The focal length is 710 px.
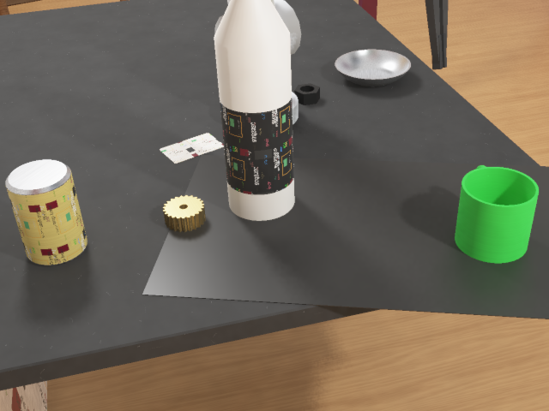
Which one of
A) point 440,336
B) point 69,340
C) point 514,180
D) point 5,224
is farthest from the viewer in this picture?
point 440,336

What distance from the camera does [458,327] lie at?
5.670ft

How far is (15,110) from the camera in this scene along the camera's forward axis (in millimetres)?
1211

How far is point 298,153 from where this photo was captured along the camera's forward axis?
3.458ft

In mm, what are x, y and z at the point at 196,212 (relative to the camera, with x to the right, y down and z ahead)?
(-98, 9, 897)

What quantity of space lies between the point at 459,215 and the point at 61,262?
478 mm

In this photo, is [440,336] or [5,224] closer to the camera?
[5,224]

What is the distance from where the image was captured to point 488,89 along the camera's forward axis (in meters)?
2.81

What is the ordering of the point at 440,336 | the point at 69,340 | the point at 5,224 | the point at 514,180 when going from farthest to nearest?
the point at 440,336 → the point at 5,224 → the point at 514,180 → the point at 69,340

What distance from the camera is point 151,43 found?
1446 millimetres

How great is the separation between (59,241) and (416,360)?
1.05 m

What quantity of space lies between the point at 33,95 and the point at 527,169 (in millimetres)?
838

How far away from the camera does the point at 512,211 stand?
0.78 m

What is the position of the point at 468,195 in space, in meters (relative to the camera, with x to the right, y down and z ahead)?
(0.220, -0.011, 0.803)

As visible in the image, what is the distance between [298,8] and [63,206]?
0.93 metres

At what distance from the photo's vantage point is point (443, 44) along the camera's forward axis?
824 millimetres

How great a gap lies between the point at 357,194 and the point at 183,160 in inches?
10.59

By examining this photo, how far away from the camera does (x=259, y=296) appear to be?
2.602 feet

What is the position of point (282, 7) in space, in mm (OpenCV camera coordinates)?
(12, -296, 1057)

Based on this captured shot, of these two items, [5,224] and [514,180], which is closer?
[514,180]

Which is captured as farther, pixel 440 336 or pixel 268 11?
pixel 440 336

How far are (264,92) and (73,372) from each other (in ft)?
1.22

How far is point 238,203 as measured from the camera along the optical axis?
91.1 cm
